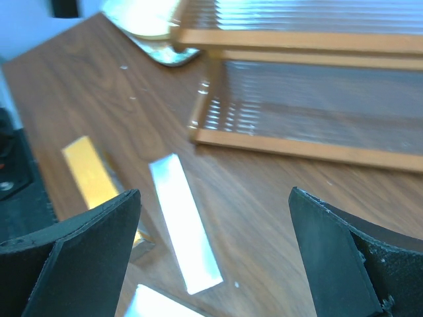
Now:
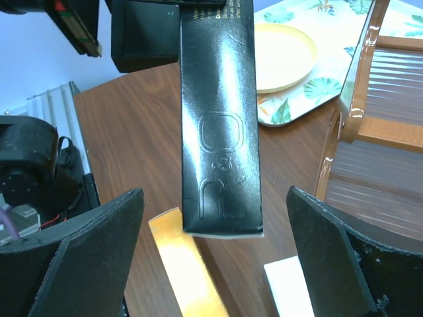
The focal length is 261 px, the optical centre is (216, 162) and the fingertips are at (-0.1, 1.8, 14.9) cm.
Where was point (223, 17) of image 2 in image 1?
out of view
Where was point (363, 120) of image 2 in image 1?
[183, 29]
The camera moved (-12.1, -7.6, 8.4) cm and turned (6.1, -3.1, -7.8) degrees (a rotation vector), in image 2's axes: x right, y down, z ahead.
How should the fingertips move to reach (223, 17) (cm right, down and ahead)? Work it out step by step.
In image 1: out of view, so can't triangulate
Depth by eye: about 13.1 cm
Right of the camera = (x - centre x) * depth / focal length = (223 - 216) * 13.1 / 261 = 0.4 cm
Down from the camera = (y - centre y) * depth / focal length = (17 - 162) * 13.1 / 261 = -7.3 cm
Offset = (right, down, depth) - fingertips = (0.4, -7.3, 13.1) - (-0.1, 1.8, 14.9) = (0.5, -9.1, -1.8) cm
Between the fingers? no
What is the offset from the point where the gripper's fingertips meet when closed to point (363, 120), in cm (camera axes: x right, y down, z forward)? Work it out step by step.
In image 1: (183, 29)
Lens distortion: small
Without the rotation = (183, 29) rotated by (-6.1, 3.1, 7.8) degrees = (214, 61)
Disparity in x = 214 - 363 = -149 px
Pixels from centre = 214 - 216 = -2 px
Depth = (focal length * move right - pixels from centre * move ahead) / disparity = (261 * (-12.1) - (-2) * 8.4) / (-149) = (-3158.1 - (-16.8)) / (-149) = -3141.3 / (-149) = 21.1 cm
Right of the camera = (x - centre x) * depth / focal length = (363 - 216) * 21.1 / 261 = 11.9 cm
Down from the camera = (y - centre y) * depth / focal length = (120 - 162) * 21.1 / 261 = -3.4 cm
Offset = (right, down, depth) - fingertips = (11.9, -3.4, 21.1) - (-0.1, 1.8, 14.9) = (12.0, -5.2, 6.2) cm
Between the fingers? no
